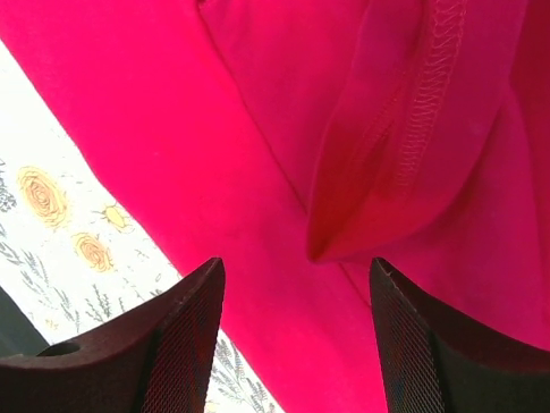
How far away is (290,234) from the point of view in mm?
181

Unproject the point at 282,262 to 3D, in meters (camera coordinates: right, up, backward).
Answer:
(0.004, -0.024, -0.188)

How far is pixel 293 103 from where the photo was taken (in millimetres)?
156

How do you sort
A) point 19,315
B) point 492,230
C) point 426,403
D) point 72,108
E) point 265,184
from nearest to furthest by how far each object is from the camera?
point 426,403, point 492,230, point 265,184, point 72,108, point 19,315

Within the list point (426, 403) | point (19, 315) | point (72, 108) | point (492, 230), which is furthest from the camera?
point (19, 315)

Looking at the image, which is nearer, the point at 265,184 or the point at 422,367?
the point at 422,367

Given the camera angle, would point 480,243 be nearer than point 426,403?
No

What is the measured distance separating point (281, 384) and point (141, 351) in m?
0.162

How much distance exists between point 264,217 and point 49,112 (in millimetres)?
128

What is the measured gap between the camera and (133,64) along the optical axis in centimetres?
18.0

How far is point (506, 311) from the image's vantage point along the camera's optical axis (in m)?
0.147

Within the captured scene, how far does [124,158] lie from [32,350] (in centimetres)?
23.5

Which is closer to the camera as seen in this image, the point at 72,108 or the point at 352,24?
the point at 352,24

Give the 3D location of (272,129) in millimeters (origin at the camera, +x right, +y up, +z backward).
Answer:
(-1, 28, -164)

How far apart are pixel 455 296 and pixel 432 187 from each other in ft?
0.158

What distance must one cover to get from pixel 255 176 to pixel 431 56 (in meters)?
0.085

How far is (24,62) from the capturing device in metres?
0.204

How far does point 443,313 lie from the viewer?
0.094 metres

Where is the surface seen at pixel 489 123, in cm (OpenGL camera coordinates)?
(5.8, 2.2, -11.7)

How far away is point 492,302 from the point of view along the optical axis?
0.147 metres

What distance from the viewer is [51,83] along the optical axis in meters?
0.202

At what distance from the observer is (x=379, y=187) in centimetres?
13.8

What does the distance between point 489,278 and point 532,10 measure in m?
0.082
